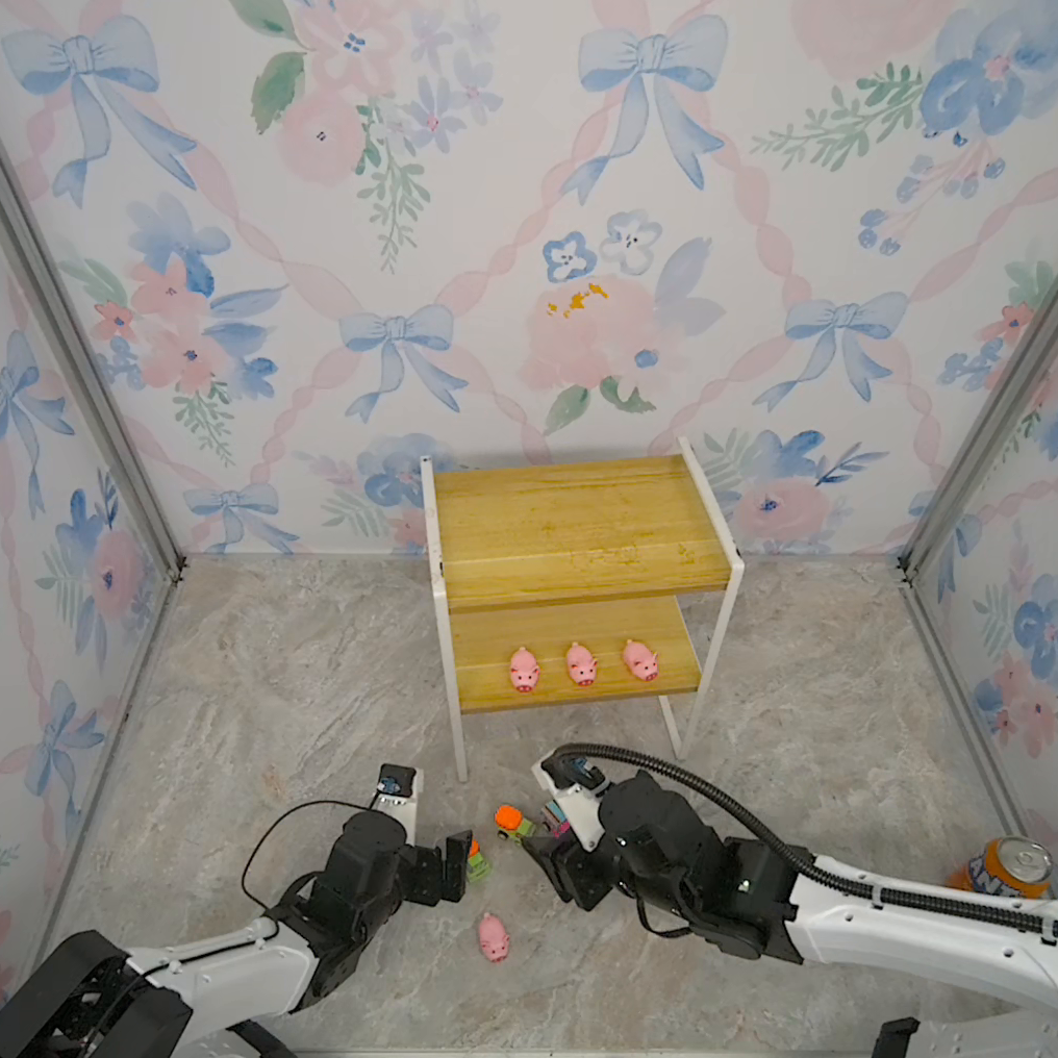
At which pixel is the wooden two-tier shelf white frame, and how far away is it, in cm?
(547, 560), 76.8 cm
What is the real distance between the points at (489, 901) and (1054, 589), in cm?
78.7
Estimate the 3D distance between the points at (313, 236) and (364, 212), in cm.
6.7
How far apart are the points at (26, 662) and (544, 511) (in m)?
0.618
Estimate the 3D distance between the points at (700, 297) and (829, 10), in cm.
28.2
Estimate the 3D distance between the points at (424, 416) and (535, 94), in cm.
39.3
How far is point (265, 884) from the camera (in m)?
0.903
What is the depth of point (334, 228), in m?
0.881
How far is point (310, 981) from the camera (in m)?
0.631
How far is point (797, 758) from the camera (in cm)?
100.4
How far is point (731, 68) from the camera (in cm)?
76.6
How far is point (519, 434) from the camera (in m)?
1.093
